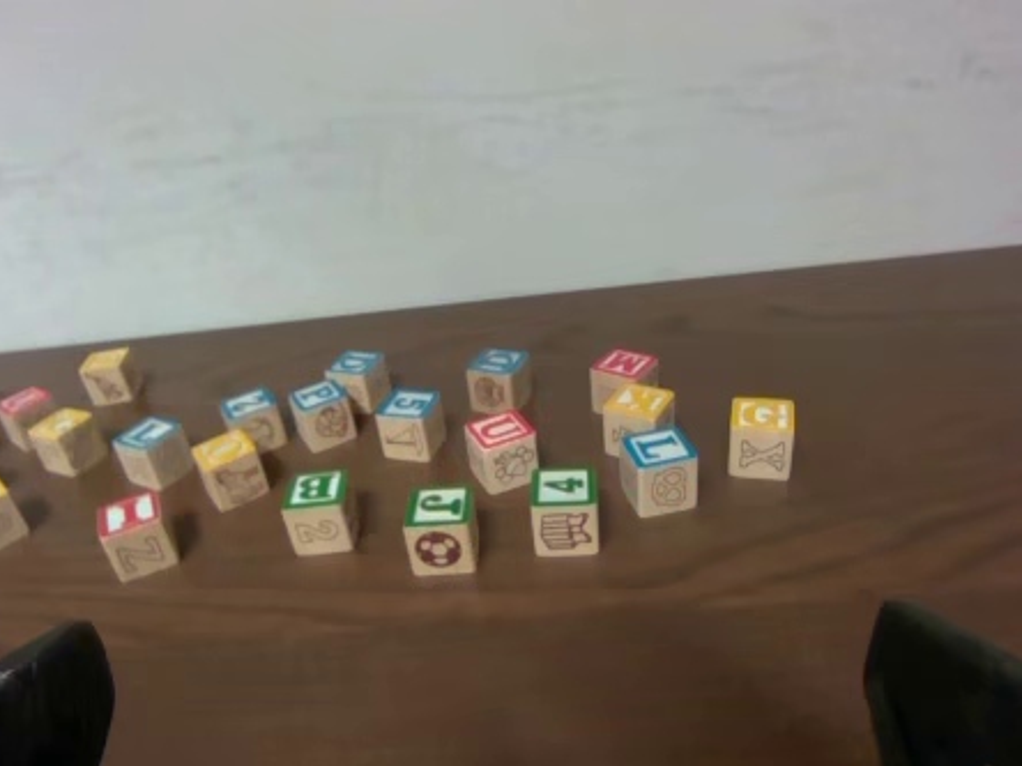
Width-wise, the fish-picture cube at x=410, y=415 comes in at 37 mm.
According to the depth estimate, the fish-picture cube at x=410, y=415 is 420 mm from the camera.
